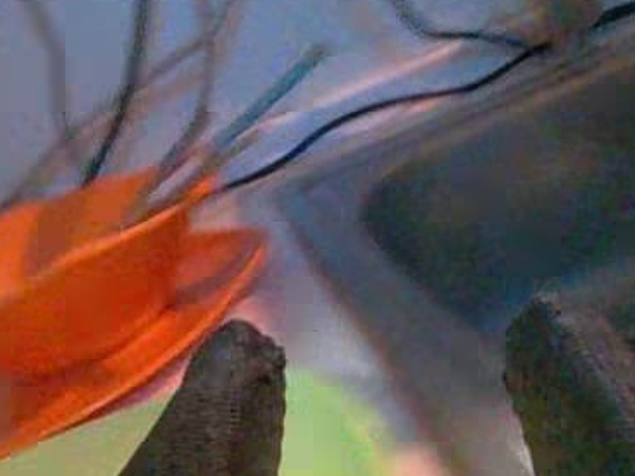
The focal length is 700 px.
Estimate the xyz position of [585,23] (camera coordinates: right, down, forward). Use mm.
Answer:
(203, -161, 533)

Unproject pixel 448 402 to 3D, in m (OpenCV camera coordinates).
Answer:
(0.039, 0.050, 0.204)

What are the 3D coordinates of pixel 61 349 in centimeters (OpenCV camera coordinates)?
(-12.3, 5.4, 33.5)

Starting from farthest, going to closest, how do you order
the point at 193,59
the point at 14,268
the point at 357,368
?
1. the point at 193,59
2. the point at 14,268
3. the point at 357,368

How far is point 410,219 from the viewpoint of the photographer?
46.5 centimetres

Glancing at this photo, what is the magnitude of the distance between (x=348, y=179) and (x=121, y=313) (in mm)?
174

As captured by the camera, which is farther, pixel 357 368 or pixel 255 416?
pixel 357 368

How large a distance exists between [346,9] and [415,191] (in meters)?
0.167

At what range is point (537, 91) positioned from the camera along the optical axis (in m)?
0.502

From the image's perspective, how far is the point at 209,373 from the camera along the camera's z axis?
0.083 m

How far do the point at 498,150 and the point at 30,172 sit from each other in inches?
13.43

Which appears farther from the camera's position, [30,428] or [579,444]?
[30,428]

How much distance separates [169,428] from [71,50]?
48.4 centimetres

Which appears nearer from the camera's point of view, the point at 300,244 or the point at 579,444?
the point at 579,444

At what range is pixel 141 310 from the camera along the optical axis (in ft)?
1.149

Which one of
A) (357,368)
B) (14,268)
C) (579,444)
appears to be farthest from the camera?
(14,268)

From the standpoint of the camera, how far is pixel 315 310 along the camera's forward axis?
0.295 m

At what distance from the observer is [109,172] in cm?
54.0

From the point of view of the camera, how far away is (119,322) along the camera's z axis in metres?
0.342

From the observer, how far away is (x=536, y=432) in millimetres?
89

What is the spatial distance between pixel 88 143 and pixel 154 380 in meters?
0.268

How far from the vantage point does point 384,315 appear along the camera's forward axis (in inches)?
10.66

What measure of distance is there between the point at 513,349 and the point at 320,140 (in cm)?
44.6
